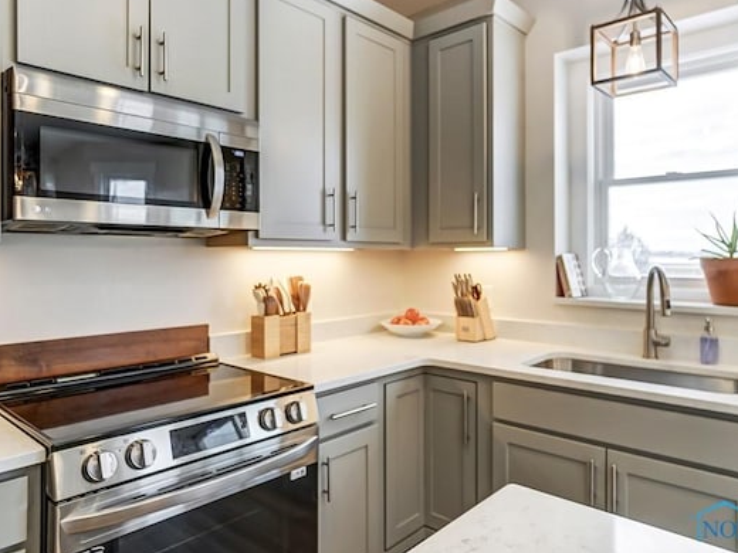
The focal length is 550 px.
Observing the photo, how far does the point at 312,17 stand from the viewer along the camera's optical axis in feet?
7.48

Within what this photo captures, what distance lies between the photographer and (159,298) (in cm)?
215

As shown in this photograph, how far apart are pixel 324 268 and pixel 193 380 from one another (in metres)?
0.98

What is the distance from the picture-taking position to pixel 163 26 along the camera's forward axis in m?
1.82

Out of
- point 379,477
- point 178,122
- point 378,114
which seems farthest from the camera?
point 378,114

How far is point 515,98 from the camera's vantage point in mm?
2647

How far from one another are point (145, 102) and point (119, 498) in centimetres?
115

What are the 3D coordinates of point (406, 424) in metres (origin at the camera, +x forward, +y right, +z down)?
(2.26, 0.16, 0.60)

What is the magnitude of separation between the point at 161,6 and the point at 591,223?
2049mm

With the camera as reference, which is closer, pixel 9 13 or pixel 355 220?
pixel 9 13

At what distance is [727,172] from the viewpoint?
2.26 meters

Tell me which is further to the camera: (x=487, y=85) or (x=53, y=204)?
(x=487, y=85)

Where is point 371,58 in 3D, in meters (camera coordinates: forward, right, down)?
(2.53, 0.01, -1.00)

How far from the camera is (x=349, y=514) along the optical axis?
2.04 metres

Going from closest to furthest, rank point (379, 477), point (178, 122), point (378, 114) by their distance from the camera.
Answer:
point (178, 122)
point (379, 477)
point (378, 114)

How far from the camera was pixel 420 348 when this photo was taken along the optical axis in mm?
2529

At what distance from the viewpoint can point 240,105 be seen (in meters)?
2.03

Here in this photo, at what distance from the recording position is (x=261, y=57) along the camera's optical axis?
2097 mm

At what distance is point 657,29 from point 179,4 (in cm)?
155

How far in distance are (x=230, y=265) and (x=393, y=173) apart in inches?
34.9

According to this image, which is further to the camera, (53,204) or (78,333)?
(78,333)

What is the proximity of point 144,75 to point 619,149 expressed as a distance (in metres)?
2.08

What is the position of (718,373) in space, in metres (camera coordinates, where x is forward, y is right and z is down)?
(2.05, 1.33, 0.37)
